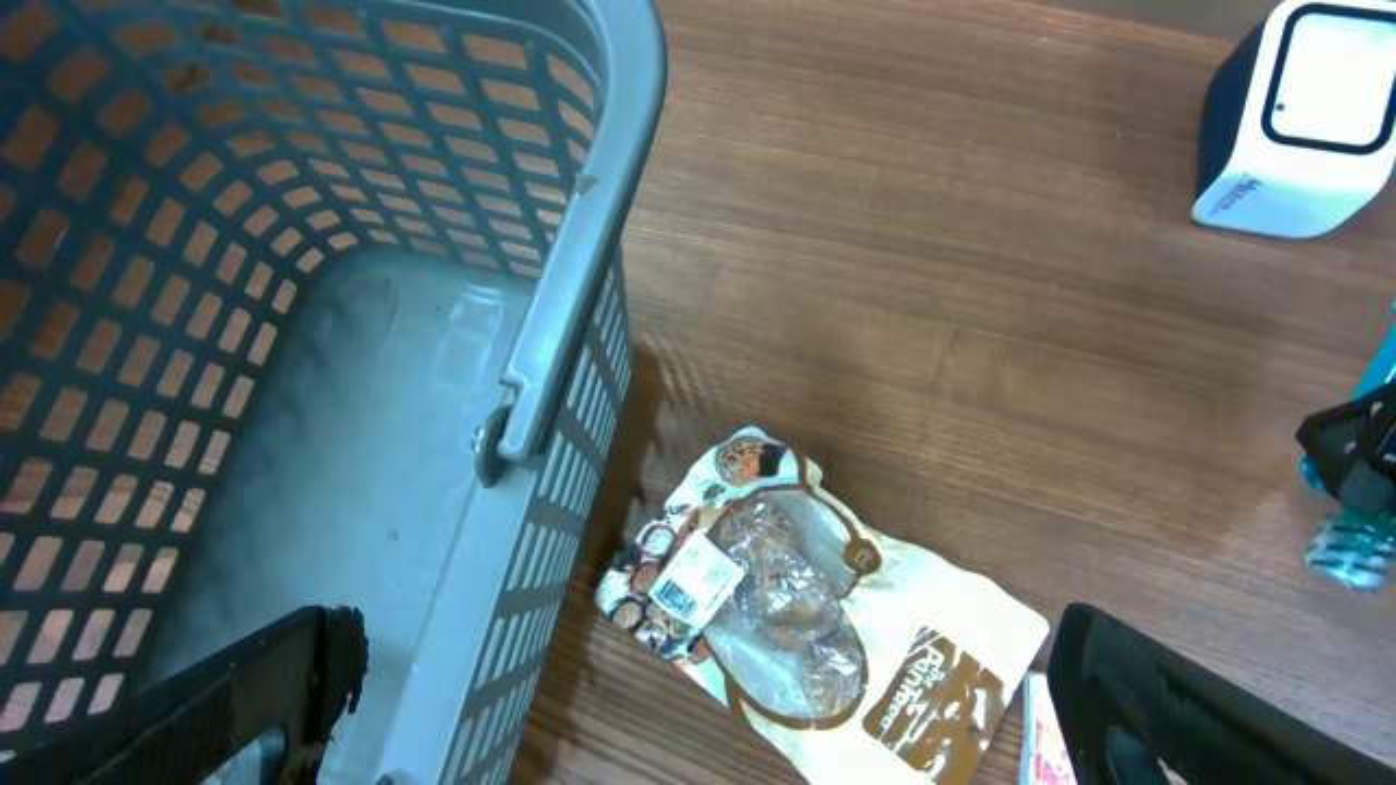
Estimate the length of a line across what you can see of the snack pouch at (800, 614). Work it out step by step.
True size ≈ 22.6 cm
Opposite edges: (657, 519), (990, 740)
Size in the image = √((990 − 657)² + (740 − 519)²) = 400 px
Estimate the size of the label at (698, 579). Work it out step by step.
True size ≈ 4.7 cm
Opposite edges: (671, 613), (721, 552)
Size in the image = √((721 − 671)² + (613 − 552)²) = 79 px
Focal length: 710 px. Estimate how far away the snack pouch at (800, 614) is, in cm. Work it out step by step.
Depth = focal length × true size ÷ size in the image = 710 × 22.6 ÷ 400 = 40.1 cm
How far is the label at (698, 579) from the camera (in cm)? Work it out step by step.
Depth = focal length × true size ÷ size in the image = 710 × 4.7 ÷ 79 = 42.2 cm
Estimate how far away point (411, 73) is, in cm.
29.8
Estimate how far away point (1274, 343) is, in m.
0.461
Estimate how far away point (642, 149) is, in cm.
20.2
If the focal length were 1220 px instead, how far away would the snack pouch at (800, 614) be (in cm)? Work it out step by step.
Depth = focal length × true size ÷ size in the image = 1220 × 22.6 ÷ 400 = 68.9 cm
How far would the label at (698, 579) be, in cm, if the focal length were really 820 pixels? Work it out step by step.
Depth = focal length × true size ÷ size in the image = 820 × 4.7 ÷ 79 = 48.8 cm
